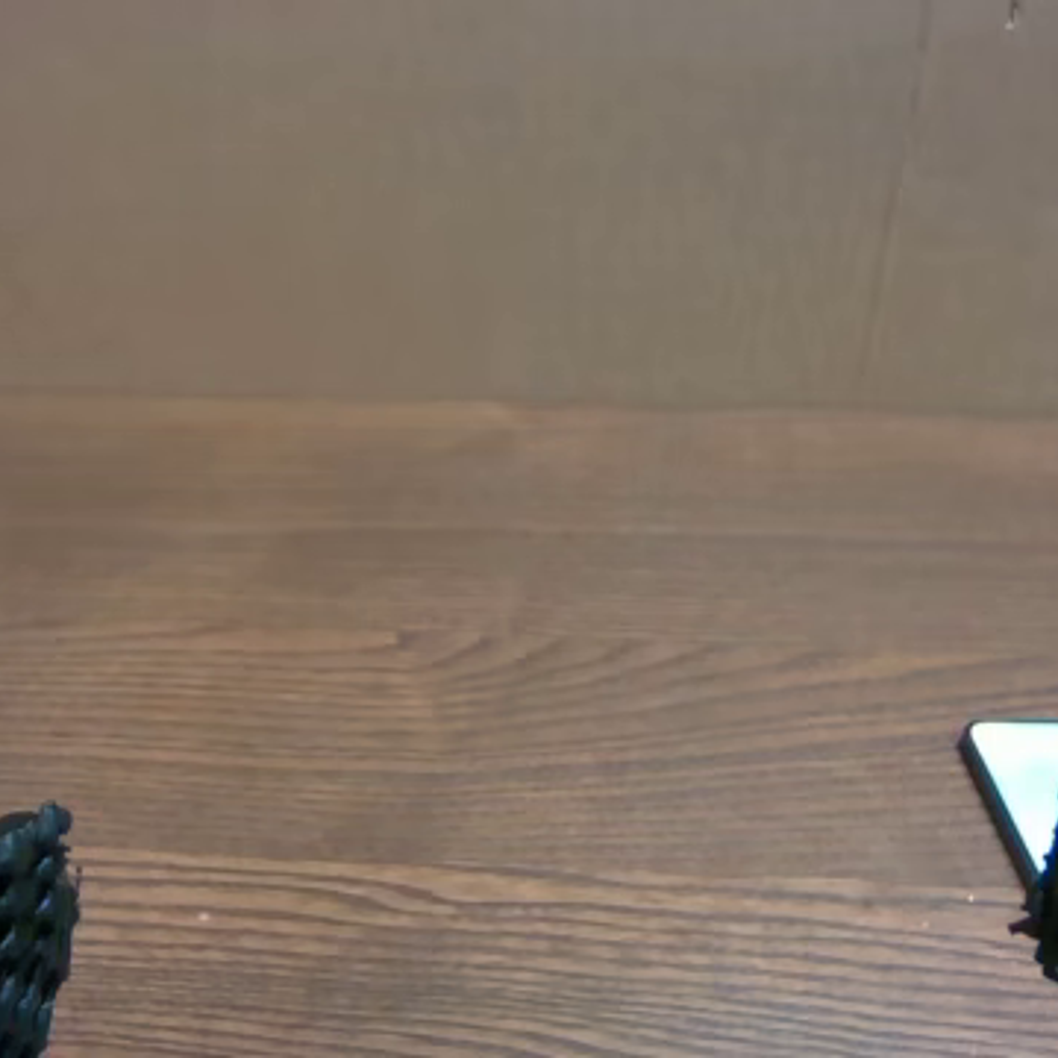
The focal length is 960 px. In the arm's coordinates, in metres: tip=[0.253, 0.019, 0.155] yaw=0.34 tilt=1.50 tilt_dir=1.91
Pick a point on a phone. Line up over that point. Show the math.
Phone: pixel (1027, 753)
Going straight down, the gripper lands: below the picture
Error right in the picture: about 0.177 m
Error up in the picture: about 0.185 m
Picture right, in the arm's axes = (cos(yaw), sin(yaw)) = (cos(0.34), sin(0.34)) = (0.943, 0.333)
Picture up, in the arm's axes = (-sin(yaw), cos(yaw)) = (-0.333, 0.943)
Move = error right * picture right + error up * picture up = 0.177 * (0.943, 0.333) + 0.185 * (-0.333, 0.943) = (0.105, 0.233) m
Target = tip + move = (0.253, 0.019) + (0.105, 0.233) = (0.358, 0.252) m
Length of the move = sqrt(0.105^2 + 0.233^2) = 0.256 m
Lined up before moving (within 0.02 m)? 0.256 >= 0.02, so no
